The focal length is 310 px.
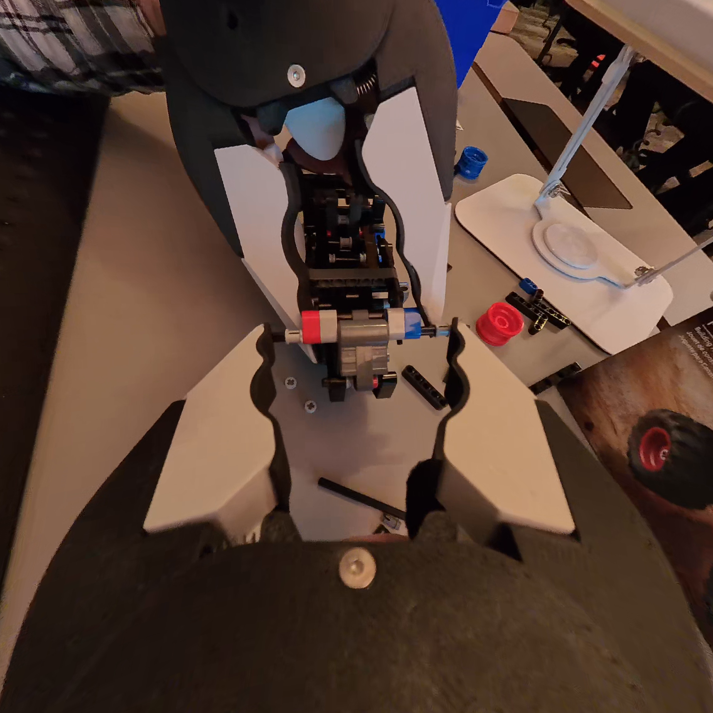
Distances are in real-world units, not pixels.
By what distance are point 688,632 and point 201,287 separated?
0.259 m

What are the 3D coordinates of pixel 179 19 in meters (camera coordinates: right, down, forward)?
(-0.055, -0.106, 0.097)

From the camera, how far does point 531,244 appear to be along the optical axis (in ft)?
1.068

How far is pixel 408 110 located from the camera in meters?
0.109

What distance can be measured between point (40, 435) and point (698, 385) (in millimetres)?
354

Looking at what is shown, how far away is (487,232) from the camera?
320mm

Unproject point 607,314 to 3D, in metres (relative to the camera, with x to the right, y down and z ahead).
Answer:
(0.246, -0.042, 0.298)

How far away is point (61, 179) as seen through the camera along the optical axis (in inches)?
8.86

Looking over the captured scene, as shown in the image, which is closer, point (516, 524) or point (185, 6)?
point (516, 524)

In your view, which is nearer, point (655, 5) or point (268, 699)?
point (268, 699)

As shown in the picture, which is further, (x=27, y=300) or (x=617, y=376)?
(x=617, y=376)

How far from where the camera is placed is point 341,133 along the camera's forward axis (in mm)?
134

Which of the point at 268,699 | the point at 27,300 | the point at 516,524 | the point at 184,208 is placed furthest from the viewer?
the point at 184,208

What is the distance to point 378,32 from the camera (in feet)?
0.318

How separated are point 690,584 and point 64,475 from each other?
360 mm

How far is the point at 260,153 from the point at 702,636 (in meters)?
0.353

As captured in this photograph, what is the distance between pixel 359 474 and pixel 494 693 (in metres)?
0.156

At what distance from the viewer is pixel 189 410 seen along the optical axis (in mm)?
85

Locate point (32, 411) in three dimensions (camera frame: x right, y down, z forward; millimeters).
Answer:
(-169, 29, 166)

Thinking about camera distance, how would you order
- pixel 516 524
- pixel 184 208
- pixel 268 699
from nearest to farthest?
pixel 268 699 → pixel 516 524 → pixel 184 208

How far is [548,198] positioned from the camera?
359mm

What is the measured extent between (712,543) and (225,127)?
0.318 m

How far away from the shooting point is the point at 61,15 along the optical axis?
17.4 centimetres
